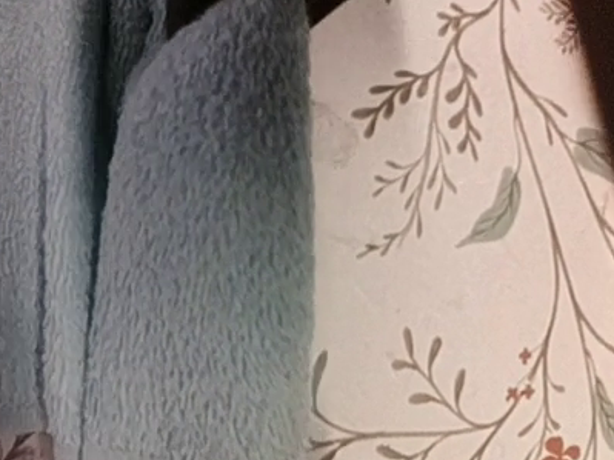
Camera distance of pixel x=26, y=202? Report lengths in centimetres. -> 11.4 cm
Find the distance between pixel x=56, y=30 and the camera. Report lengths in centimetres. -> 11.6 cm
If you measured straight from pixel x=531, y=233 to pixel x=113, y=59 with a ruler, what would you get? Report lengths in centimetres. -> 12.1 cm
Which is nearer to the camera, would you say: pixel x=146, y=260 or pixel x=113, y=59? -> Pixel x=146, y=260
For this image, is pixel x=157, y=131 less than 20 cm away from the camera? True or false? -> True
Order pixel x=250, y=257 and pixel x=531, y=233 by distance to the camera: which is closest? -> Pixel x=250, y=257
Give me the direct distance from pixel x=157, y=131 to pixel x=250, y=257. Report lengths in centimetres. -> 2.9 cm
